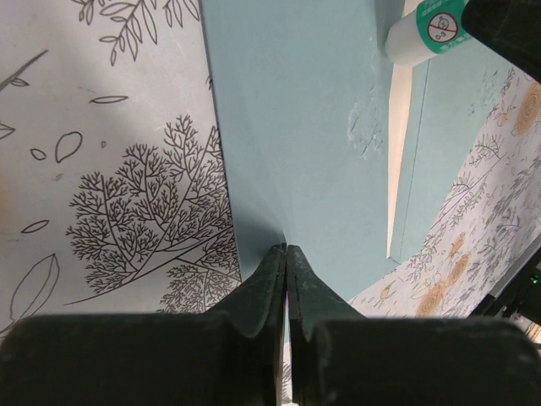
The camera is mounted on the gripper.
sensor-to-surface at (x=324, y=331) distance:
0.03 metres
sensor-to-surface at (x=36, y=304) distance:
0.10 metres
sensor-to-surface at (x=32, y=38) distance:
0.08 metres
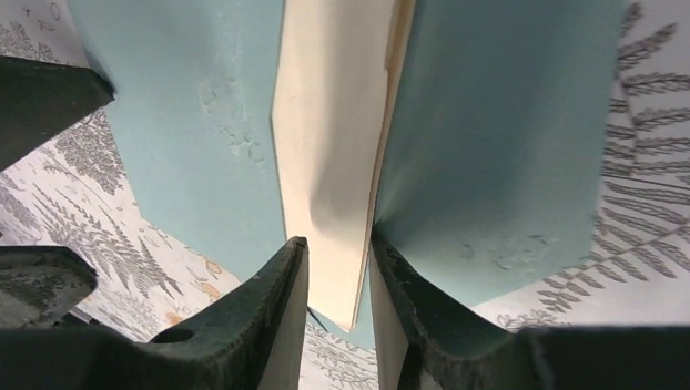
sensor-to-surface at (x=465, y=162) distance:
0.11 metres
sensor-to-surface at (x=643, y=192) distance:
0.10 metres
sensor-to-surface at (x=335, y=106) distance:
0.12 metres
